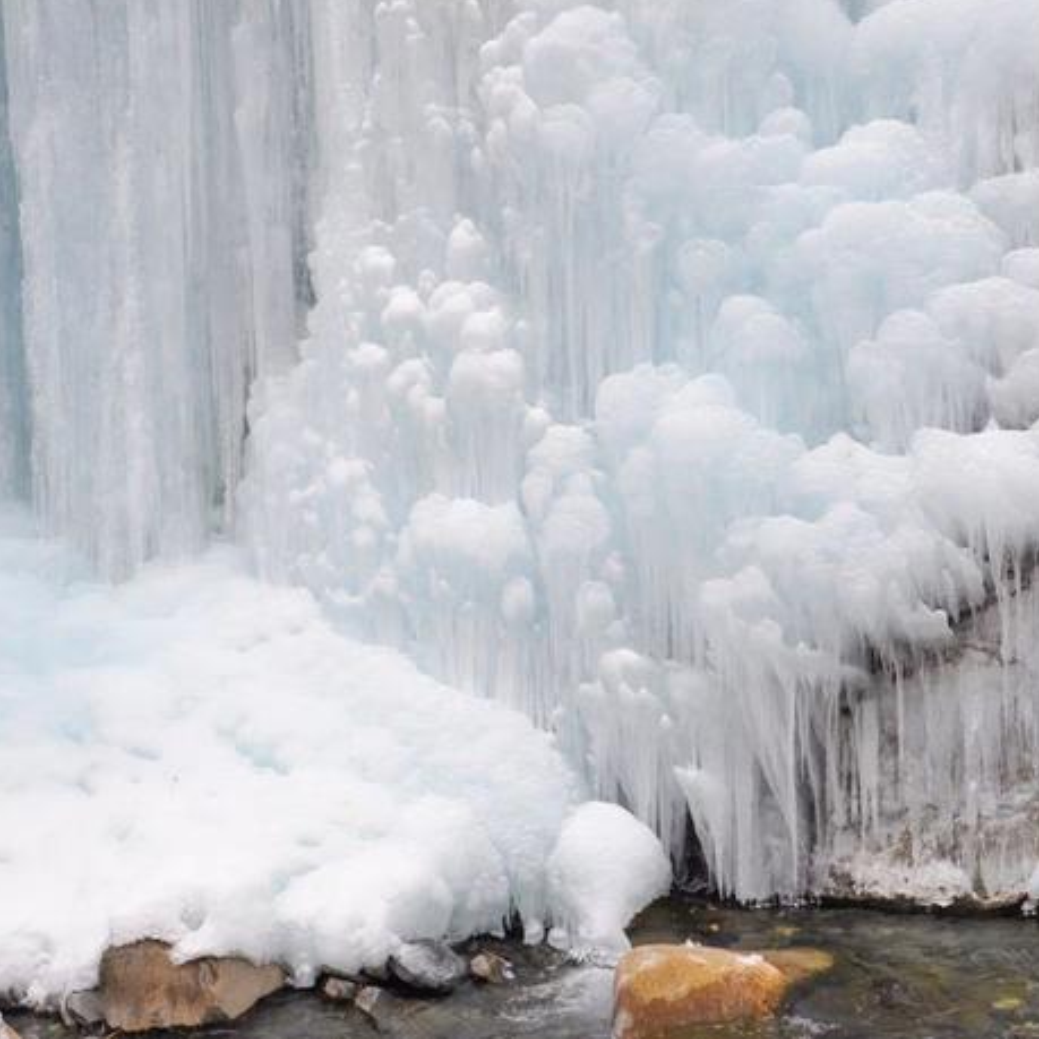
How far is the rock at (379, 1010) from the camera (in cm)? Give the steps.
Edge pixels: (357, 992), (397, 1030)
Real span ≈ 18.1 cm
Apparent span = sqrt((397 - 357)^2 + (1030 - 992)^2) = 55 px
Focal length ≈ 1540 px
Depth = focal length * real span / apparent span = 1540 * 18.1 / 55 = 506.8 cm
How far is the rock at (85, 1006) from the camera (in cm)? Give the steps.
Edge pixels: (60, 1011), (102, 1012)
Real span ≈ 13.5 cm
Apparent span = sqrt((102 - 60)^2 + (1012 - 1011)^2) = 42 px
Depth = focal length * real span / apparent span = 1540 * 13.5 / 42 = 495.0 cm
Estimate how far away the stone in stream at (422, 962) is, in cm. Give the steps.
Edge pixels: (387, 959), (468, 972)
Real span ≈ 27.1 cm
Apparent span = sqrt((468 - 387)^2 + (972 - 959)^2) = 82 px
Depth = focal length * real span / apparent span = 1540 * 27.1 / 82 = 509.0 cm
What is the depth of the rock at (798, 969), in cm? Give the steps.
Edge pixels: (768, 962), (834, 958)
Real span ≈ 22.0 cm
Apparent span = sqrt((834 - 768)^2 + (962 - 958)^2) = 66 px
Depth = focal length * real span / apparent span = 1540 * 22.0 / 66 = 513.3 cm
